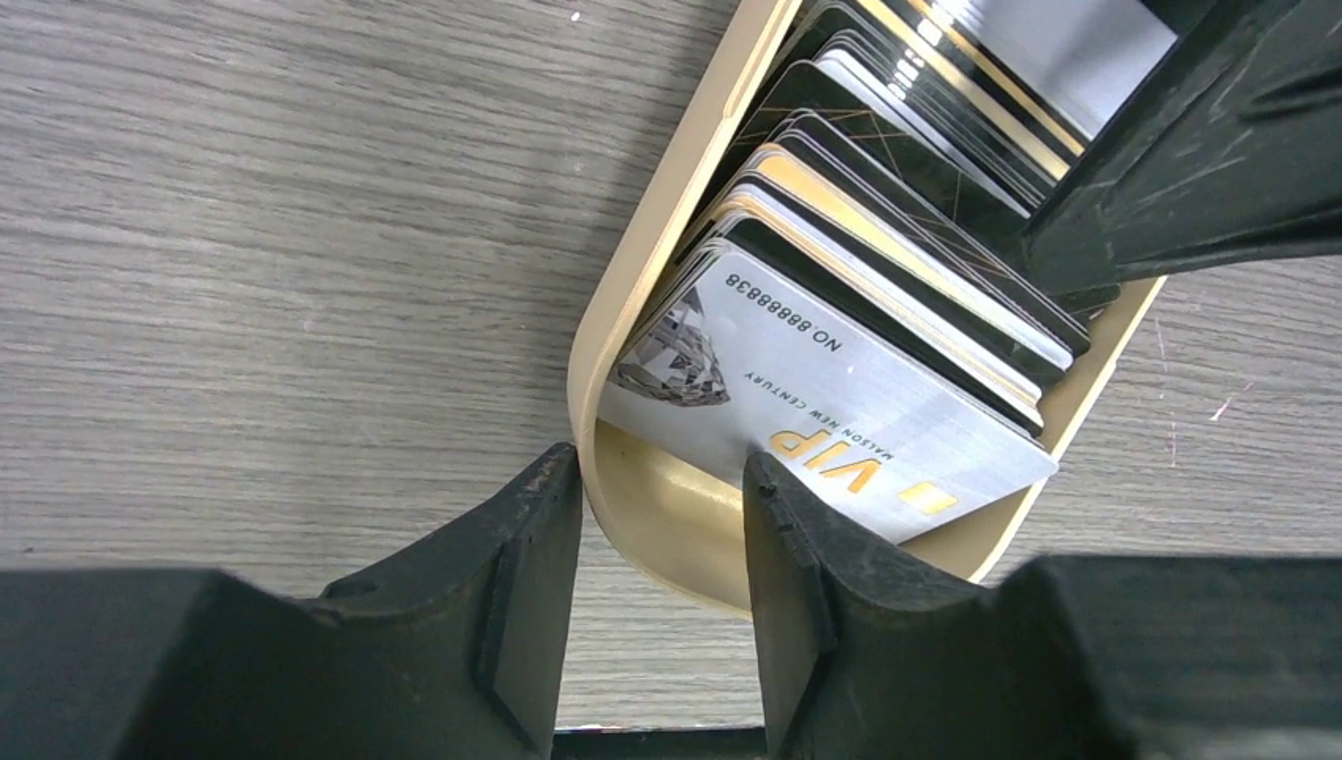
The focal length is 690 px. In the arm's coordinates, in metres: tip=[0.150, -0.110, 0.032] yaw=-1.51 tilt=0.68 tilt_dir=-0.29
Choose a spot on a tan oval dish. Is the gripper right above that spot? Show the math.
Tan oval dish: at (668, 510)
Going straight down, the gripper lands at: (652, 456)
Error right in the picture ≈ 0.002 m
Error up in the picture ≈ -0.011 m
Picture right, in the arm's axes = (cos(yaw), sin(yaw)) = (cos(-1.51), sin(-1.51)) = (0.061, -0.998)
Picture up, in the arm's axes = (-sin(yaw), cos(yaw)) = (0.998, 0.061)
Move = error right * picture right + error up * picture up = 0.002 * (0.061, -0.998) + (-0.011) * (0.998, 0.061) = (-0.011, -0.003) m
Goal = tip + move = (0.150, -0.110) + (-0.011, -0.003) = (0.139, -0.113) m
Distance to move = sqrt((-0.011)^2 + (-0.003)^2) = 0.011 m
Lined up (within 0.02 m)? 0.011 < 0.02, so yes
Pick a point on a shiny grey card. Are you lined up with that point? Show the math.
Shiny grey card: at (752, 371)
Going straight down, the gripper lands at: (652, 456)
Error right in the picture ≈ 0.014 m
Error up in the picture ≈ 0.024 m
Picture right, in the arm's axes = (cos(yaw), sin(yaw)) = (cos(-1.51), sin(-1.51)) = (0.061, -0.998)
Picture up, in the arm's axes = (-sin(yaw), cos(yaw)) = (0.998, 0.061)
Move = error right * picture right + error up * picture up = 0.014 * (0.061, -0.998) + 0.024 * (0.998, 0.061) = (0.025, -0.013) m
Goal = tip + move = (0.150, -0.110) + (0.025, -0.013) = (0.175, -0.123) m
Distance to move = sqrt(0.025^2 + (-0.013)^2) = 0.028 m
Lined up (within 0.02 m)? 0.028 >= 0.02, so no
